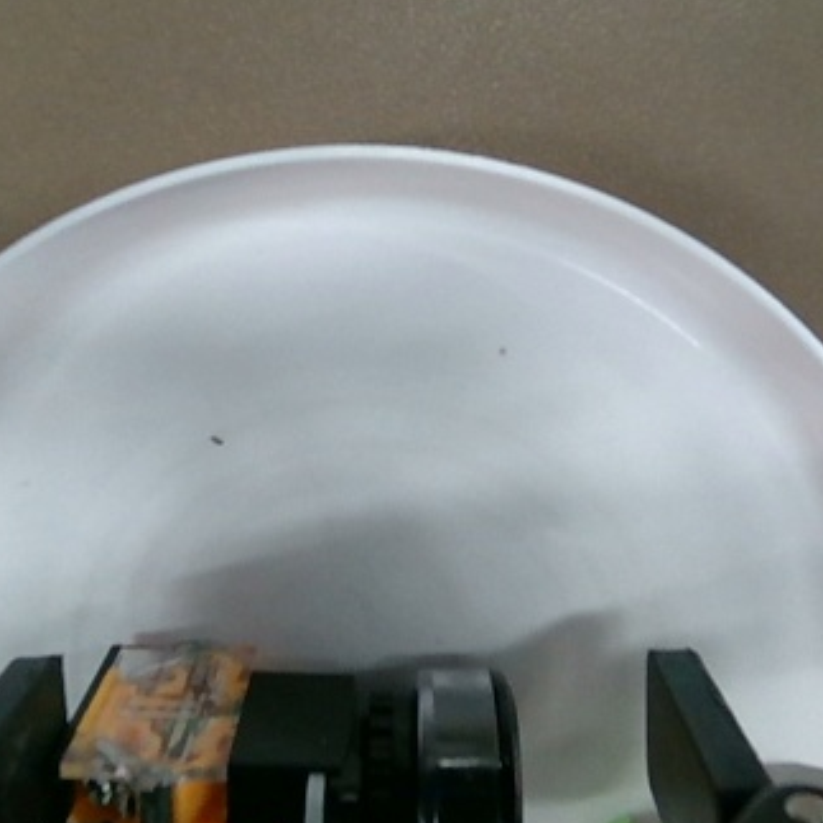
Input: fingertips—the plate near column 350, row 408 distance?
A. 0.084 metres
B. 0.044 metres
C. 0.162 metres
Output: B
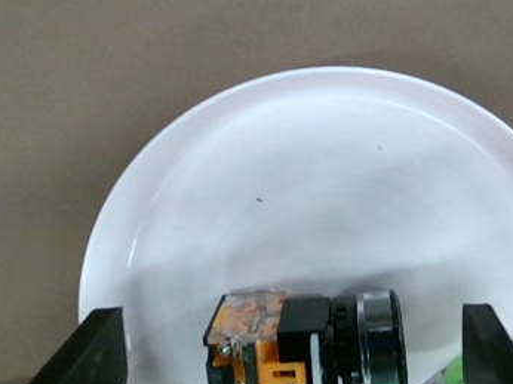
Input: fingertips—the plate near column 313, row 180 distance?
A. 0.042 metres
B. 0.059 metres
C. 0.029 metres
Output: B
